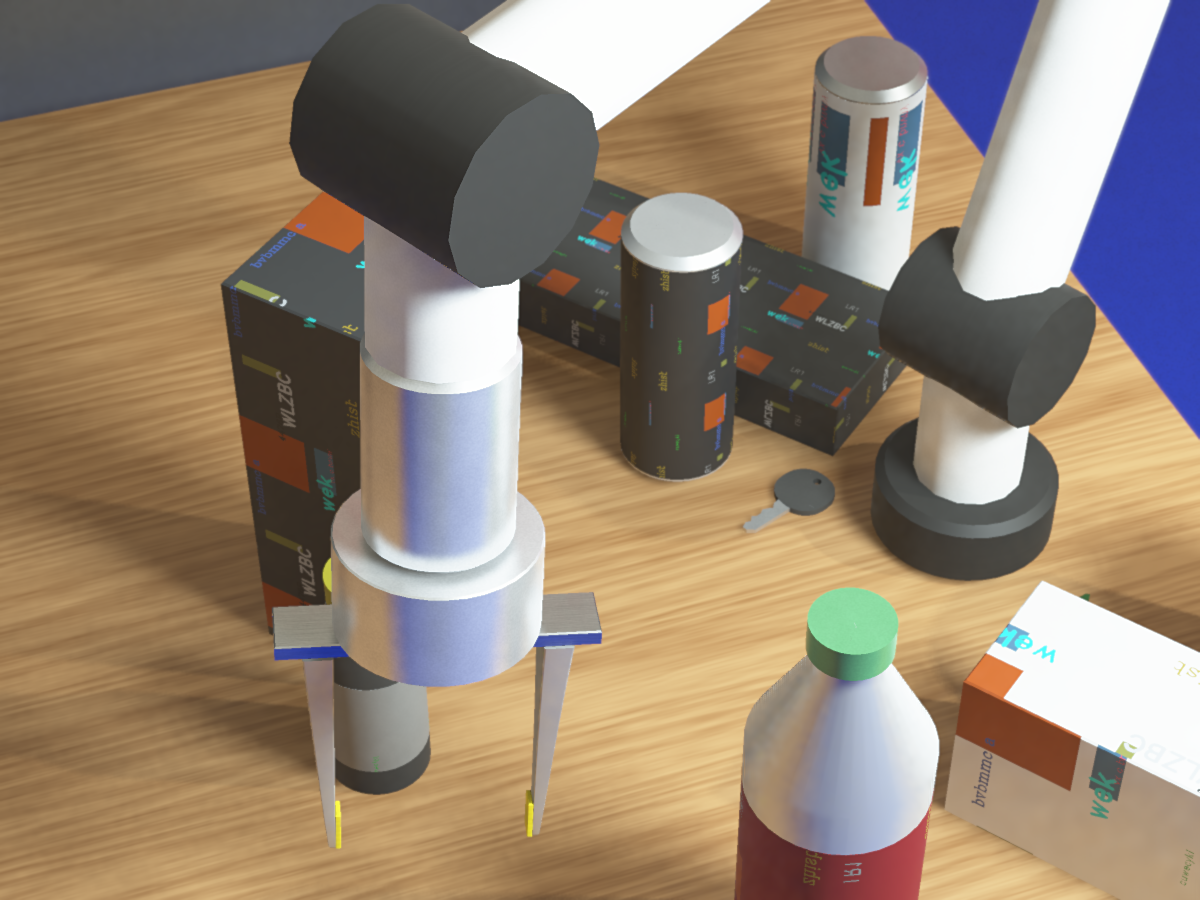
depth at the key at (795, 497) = 115.1 cm.
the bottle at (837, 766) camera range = 83.8 cm.
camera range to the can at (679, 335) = 109.6 cm.
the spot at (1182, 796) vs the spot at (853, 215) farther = The spot at (853, 215).
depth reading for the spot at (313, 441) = 98.8 cm.
